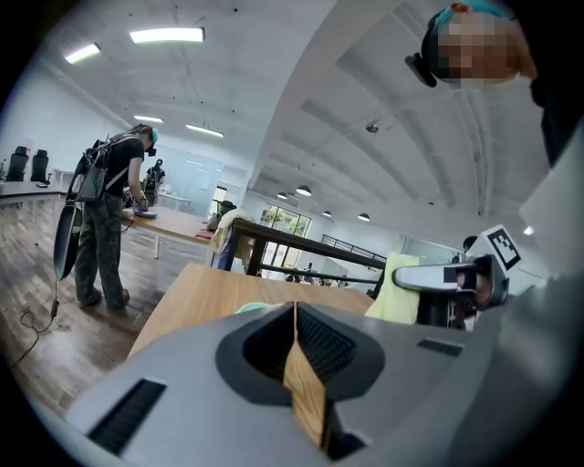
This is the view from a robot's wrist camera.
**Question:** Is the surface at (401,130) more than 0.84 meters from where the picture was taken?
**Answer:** yes

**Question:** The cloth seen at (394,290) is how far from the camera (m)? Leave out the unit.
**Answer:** 0.141

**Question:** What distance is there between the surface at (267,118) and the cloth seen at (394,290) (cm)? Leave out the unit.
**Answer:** 440.8

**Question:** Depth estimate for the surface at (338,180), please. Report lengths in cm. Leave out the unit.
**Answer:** 501.8

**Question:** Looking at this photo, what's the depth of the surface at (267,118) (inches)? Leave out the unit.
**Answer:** 119.0

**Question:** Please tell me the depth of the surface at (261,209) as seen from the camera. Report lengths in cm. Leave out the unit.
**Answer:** 626.2

